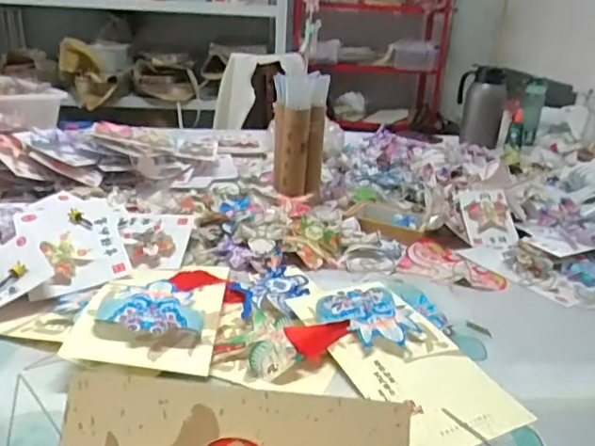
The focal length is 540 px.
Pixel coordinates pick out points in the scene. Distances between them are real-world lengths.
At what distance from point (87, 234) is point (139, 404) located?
68.4 centimetres

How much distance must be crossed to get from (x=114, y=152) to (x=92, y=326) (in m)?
0.713

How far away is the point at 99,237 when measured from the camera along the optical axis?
2.952 ft

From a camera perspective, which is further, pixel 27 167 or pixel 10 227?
pixel 27 167

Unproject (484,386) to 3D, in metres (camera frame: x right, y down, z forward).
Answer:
(0.233, 0.204, 0.679)

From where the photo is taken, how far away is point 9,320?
0.757m

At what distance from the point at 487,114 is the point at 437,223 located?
1089mm

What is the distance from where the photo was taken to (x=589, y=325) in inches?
32.31

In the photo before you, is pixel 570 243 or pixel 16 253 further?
pixel 570 243

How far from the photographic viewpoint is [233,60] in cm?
257.0

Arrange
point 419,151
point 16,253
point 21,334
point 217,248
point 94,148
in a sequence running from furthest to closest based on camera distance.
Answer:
point 419,151
point 94,148
point 217,248
point 16,253
point 21,334

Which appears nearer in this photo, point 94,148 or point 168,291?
point 168,291

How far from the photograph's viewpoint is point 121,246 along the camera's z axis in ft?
2.945

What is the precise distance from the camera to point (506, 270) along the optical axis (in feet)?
3.368

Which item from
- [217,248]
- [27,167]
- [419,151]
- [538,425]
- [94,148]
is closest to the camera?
[538,425]

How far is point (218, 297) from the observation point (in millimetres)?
809

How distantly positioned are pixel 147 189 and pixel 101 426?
107.8 cm

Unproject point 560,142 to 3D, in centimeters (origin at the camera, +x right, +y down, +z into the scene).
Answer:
(105.4, -32.2, 218.0)

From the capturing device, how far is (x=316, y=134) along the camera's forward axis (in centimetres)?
125.0

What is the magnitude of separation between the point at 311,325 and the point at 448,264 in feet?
1.270

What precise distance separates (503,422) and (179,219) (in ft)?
2.160

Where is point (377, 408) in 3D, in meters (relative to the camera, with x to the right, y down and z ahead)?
(0.041, 0.096, 0.280)

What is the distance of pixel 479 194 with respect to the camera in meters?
1.220
